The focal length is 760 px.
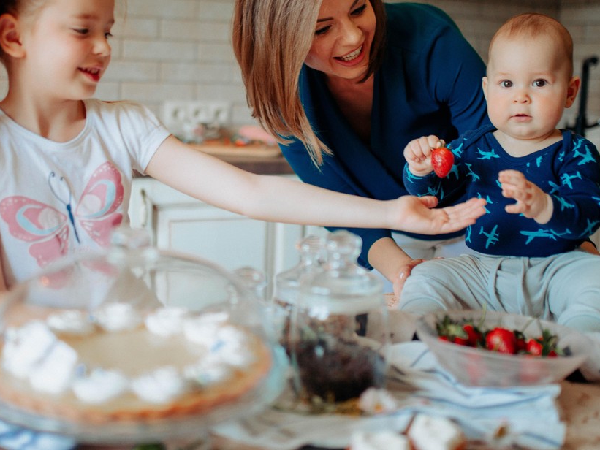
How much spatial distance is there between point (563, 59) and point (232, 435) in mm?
1009

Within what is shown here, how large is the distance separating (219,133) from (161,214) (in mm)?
641

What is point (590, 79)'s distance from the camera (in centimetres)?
358

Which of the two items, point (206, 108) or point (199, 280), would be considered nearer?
point (199, 280)

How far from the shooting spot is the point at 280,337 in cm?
107

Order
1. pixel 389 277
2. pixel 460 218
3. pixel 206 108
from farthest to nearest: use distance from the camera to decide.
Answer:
pixel 206 108 > pixel 389 277 > pixel 460 218

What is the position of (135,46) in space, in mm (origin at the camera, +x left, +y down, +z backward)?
(671, -729, -3082)

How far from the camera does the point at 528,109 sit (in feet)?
4.86

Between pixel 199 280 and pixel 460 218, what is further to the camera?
pixel 460 218

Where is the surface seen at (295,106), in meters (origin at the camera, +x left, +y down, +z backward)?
(0.01, -0.28, -1.78)

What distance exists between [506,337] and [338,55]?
0.86 meters

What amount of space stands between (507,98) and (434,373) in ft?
2.23

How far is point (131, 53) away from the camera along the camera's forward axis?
10.1ft

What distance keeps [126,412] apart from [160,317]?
7.7 inches

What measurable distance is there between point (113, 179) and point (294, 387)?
0.60 m

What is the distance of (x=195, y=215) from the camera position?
2.81 meters

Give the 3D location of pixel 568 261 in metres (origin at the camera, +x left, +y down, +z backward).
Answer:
(-0.49, 0.07, -1.41)

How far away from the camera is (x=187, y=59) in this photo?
10.5ft

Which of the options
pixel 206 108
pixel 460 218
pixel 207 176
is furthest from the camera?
pixel 206 108

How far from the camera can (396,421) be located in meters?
0.87

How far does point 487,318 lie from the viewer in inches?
44.0

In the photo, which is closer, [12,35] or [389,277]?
[12,35]

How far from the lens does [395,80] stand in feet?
6.17
